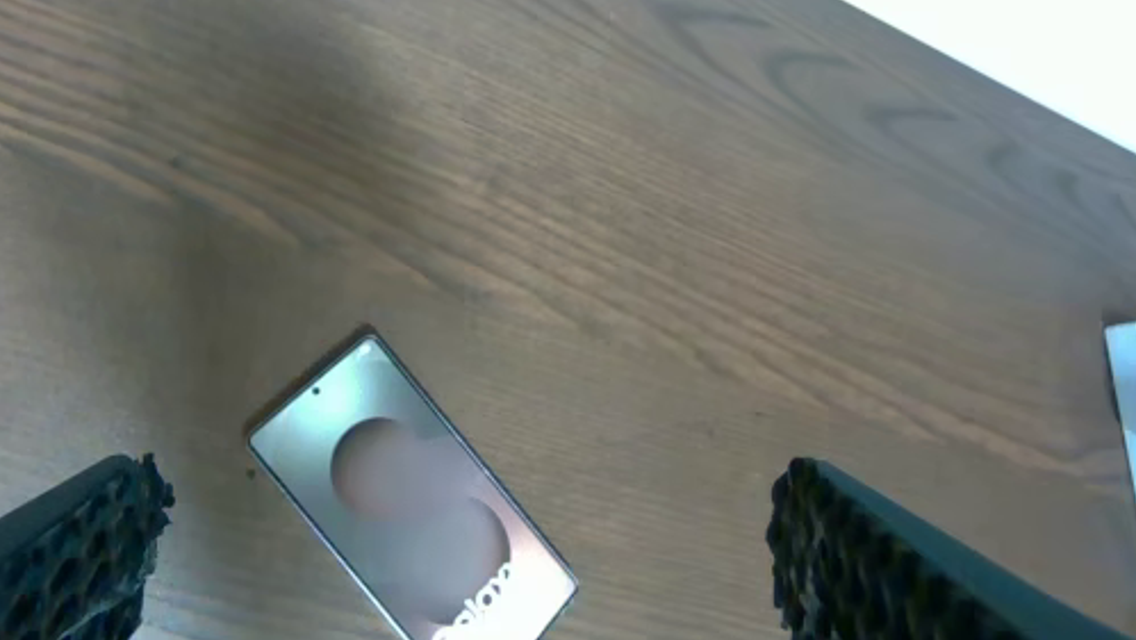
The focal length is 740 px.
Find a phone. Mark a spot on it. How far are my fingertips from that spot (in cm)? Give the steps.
Where the fingertips would meet: at (463, 501), depth ≈ 9.5 cm
Phone: at (410, 511), depth ≈ 34.8 cm
Forward = object depth - fingertip depth = 34.8 - 9.5 = 25.3 cm
Right of the fingertips ≈ -2.8 cm
Down from the fingertips ≈ 9.4 cm
Straight-line distance = √(forward² + right² + down²) = √(25.3² + (-2.8)² + 9.4²) = 27.1 cm
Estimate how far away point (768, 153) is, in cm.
52.2
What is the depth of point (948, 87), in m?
0.638
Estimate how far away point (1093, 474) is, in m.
0.549
